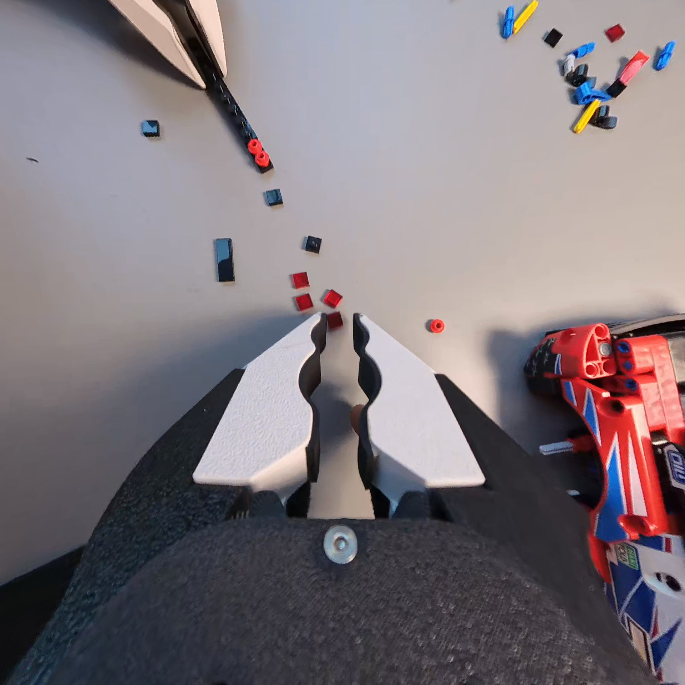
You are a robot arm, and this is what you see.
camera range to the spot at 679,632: 115 mm
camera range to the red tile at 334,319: 160 mm
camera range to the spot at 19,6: 165 mm
